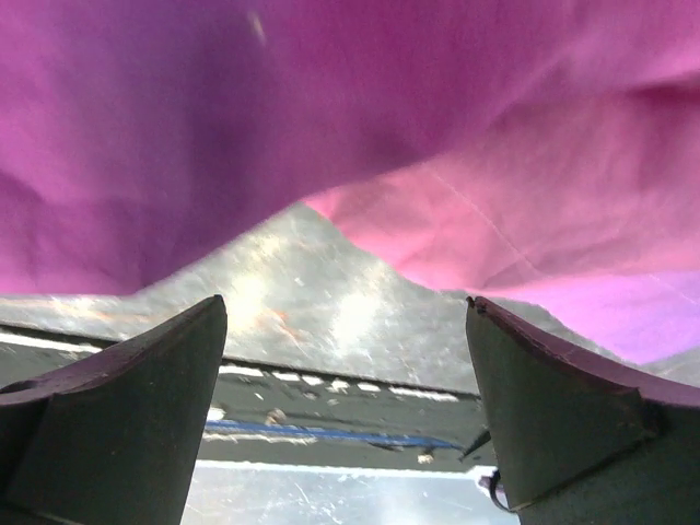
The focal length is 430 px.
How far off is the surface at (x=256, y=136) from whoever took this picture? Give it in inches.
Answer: Roughly 4.9 in.
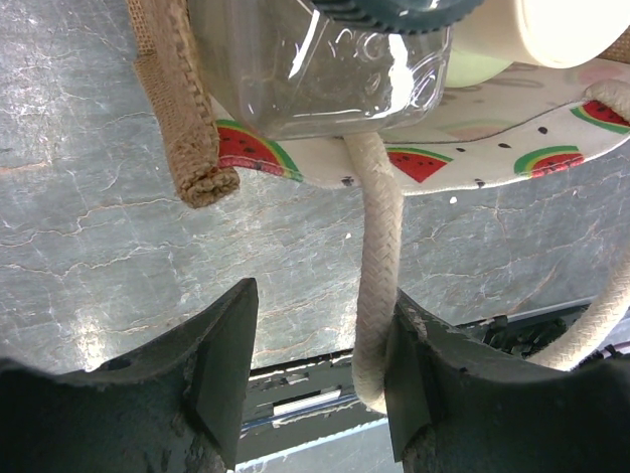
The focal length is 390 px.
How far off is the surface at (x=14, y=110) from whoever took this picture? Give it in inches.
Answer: Roughly 7.3 in.
